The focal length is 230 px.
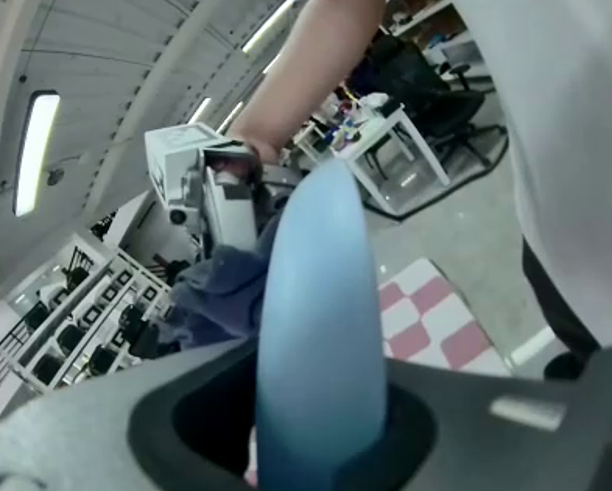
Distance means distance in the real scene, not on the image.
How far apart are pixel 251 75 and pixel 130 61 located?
344.6 centimetres

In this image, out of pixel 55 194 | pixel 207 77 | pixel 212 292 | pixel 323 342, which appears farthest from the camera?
pixel 207 77

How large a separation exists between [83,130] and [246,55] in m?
3.702

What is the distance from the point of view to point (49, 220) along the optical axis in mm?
2051

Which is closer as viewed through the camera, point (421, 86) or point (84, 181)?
point (421, 86)

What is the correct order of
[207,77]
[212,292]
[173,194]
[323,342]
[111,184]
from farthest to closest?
[207,77] > [111,184] > [173,194] > [212,292] > [323,342]

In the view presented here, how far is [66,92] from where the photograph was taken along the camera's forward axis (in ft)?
3.843

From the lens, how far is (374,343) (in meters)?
0.074

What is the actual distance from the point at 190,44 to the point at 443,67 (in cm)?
332.1

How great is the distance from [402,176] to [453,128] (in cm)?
85.7

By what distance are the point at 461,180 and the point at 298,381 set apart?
82.60 inches

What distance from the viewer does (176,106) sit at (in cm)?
329.0

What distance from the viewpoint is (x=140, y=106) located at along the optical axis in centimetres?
229.7

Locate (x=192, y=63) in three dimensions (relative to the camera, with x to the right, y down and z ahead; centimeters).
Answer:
(-163.8, -276.5, 266.7)

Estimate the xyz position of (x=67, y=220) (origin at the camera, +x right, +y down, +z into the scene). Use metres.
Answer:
(-3.656, -0.317, 2.519)

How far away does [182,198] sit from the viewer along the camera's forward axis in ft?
0.684

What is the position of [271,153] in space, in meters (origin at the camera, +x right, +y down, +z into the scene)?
(-0.038, -0.108, 0.260)

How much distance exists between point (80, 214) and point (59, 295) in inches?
67.27

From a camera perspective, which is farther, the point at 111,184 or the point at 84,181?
the point at 111,184

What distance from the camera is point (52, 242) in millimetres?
2180

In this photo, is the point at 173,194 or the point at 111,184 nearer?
the point at 173,194

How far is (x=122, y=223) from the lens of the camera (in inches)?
164.21

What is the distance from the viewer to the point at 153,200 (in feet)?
14.372
